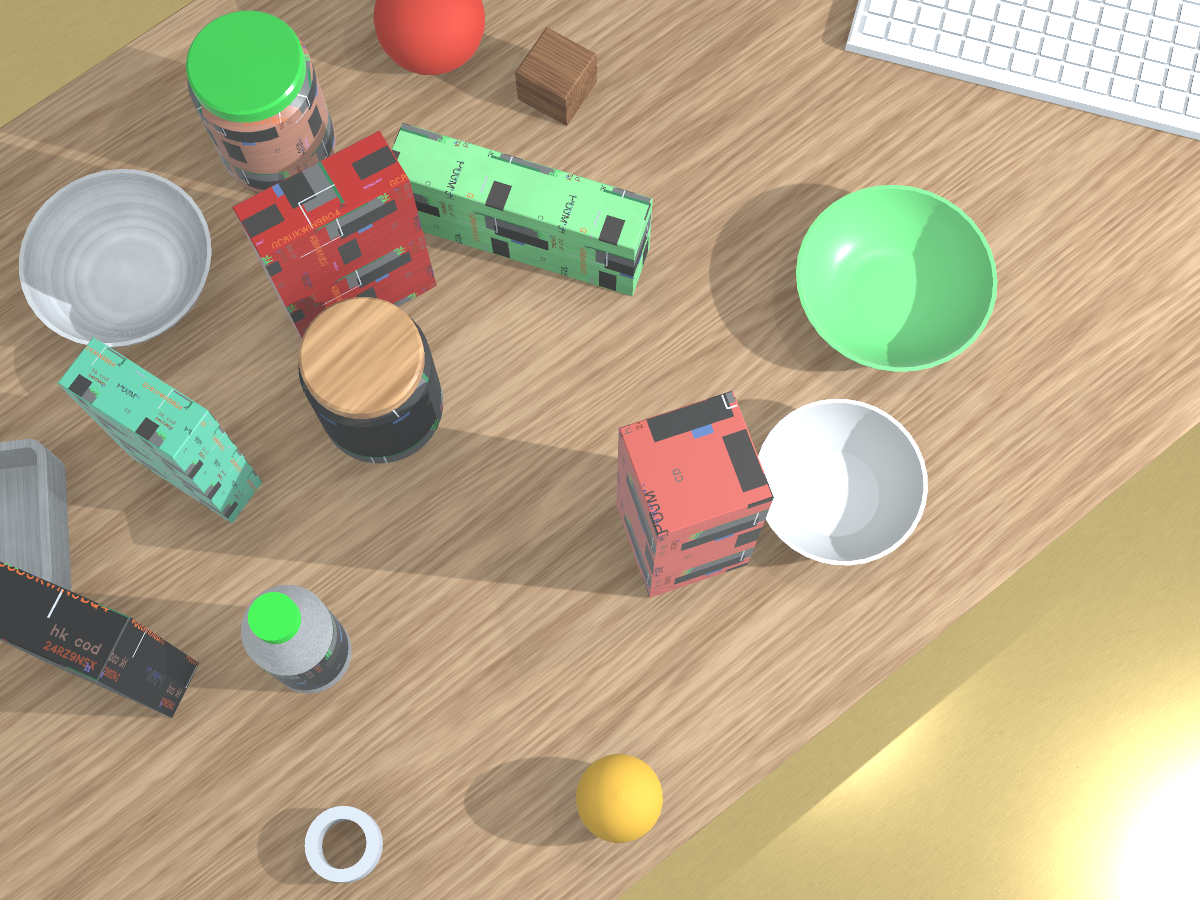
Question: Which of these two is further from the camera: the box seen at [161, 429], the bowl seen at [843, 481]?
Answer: The bowl, I'd say.

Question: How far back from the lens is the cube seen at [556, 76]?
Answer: Somewhere near 47.1 in.

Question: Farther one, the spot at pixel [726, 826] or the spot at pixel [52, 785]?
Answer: The spot at pixel [726, 826] is farther.

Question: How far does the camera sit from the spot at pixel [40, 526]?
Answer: 43.5 in or so.

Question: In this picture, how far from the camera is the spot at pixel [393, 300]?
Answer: Its depth is about 46.4 in.

